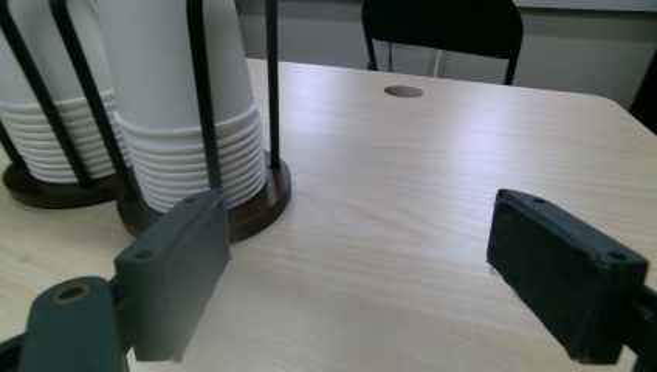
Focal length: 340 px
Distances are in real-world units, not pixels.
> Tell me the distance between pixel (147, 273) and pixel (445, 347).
approximately 12.3 cm
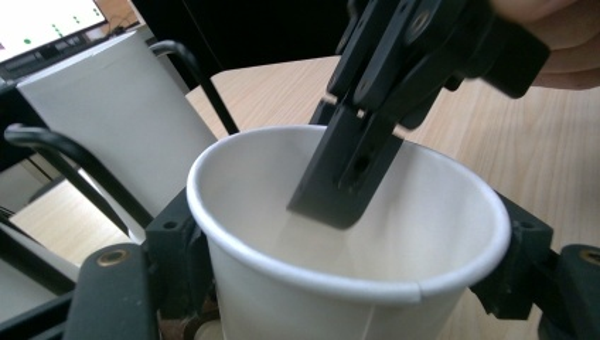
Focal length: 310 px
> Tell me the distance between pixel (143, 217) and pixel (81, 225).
approximately 24.6 cm
